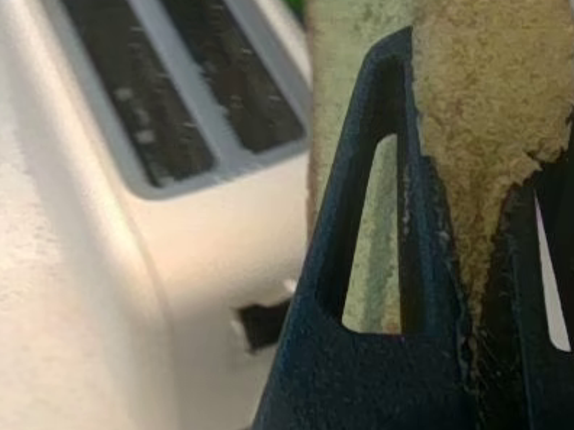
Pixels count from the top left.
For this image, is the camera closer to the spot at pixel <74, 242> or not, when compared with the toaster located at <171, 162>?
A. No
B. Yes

A.

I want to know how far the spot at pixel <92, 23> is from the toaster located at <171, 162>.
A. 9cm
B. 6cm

A.

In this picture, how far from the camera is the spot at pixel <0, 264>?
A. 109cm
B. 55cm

B.

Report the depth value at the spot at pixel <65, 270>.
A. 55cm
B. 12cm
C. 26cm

A.

